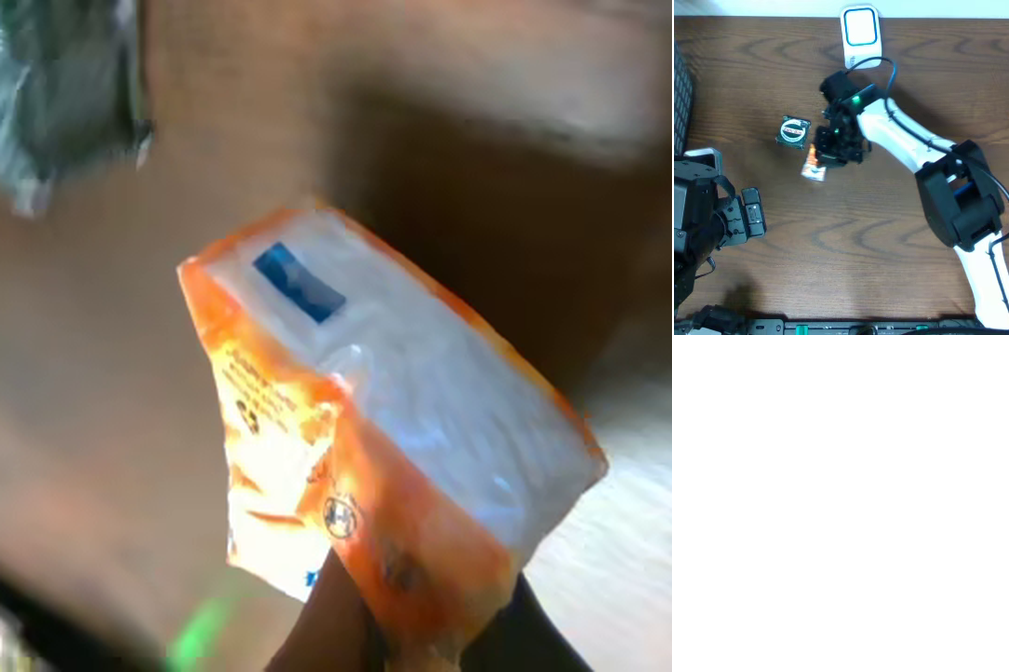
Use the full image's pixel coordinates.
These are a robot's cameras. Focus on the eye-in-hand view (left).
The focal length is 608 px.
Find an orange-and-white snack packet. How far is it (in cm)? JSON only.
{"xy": [370, 430], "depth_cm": 6.6}
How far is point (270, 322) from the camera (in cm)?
7.1
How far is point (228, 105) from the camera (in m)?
0.098
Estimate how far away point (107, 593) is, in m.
0.318
